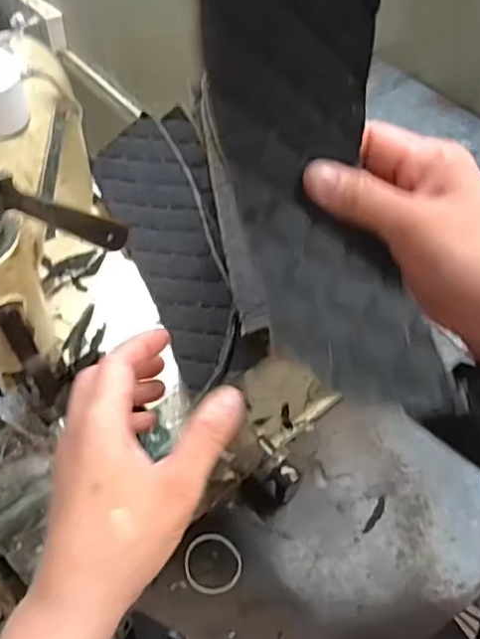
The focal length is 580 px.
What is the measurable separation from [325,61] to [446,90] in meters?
0.495

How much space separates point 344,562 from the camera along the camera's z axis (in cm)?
49.4

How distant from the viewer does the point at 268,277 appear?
278mm

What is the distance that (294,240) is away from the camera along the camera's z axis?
0.916ft

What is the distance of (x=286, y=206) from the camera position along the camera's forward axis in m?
0.279

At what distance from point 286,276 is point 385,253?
48 millimetres

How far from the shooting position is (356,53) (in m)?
0.251

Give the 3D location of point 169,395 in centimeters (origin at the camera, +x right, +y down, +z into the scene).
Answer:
(-5.2, 5.6, 42.9)

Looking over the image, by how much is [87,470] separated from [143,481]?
0.024 meters

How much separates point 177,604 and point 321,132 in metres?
0.384

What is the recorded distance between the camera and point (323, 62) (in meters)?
0.250

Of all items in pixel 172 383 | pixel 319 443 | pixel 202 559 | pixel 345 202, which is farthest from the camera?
pixel 319 443

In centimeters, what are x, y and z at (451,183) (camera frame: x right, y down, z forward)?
(9.7, -6.2, 26.8)

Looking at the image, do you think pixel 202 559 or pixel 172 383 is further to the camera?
pixel 202 559

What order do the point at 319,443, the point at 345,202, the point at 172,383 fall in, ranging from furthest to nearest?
the point at 319,443 > the point at 172,383 > the point at 345,202

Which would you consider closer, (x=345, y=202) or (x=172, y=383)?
(x=345, y=202)

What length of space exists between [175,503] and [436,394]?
0.119 metres

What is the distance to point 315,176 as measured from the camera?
0.897 ft

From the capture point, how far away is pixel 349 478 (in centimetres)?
54.0

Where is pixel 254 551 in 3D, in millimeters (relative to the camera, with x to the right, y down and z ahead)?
(13, 198, 495)

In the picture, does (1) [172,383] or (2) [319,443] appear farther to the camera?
(2) [319,443]

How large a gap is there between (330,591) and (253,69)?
16.01 inches

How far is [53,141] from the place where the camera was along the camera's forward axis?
0.381 m
